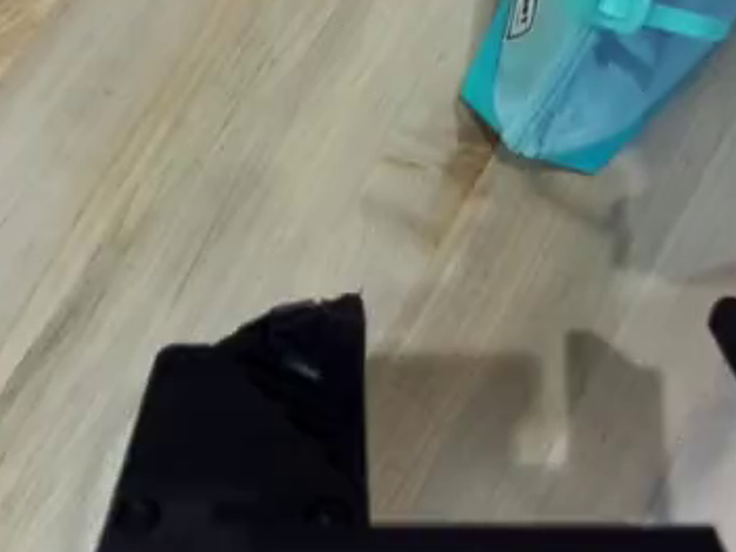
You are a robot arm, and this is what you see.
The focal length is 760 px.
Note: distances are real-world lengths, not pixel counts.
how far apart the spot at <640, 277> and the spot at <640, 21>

12.9 centimetres

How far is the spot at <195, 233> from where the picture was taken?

36.0 centimetres

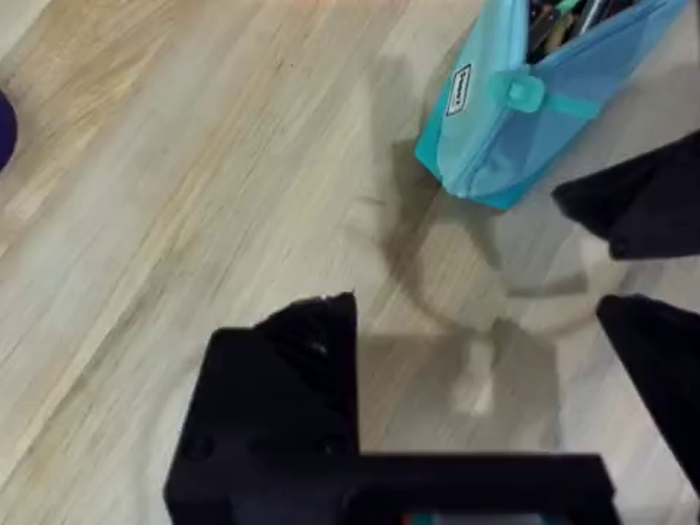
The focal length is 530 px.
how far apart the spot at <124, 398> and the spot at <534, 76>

30.8 centimetres

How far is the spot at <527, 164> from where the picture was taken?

33.0 centimetres

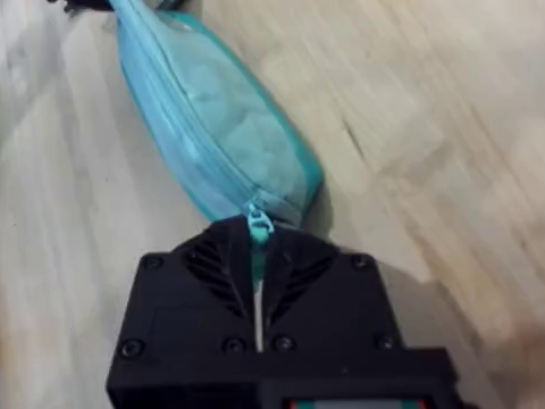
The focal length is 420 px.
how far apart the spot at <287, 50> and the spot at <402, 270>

17.7 centimetres

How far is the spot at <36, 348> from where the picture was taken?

37.4 centimetres

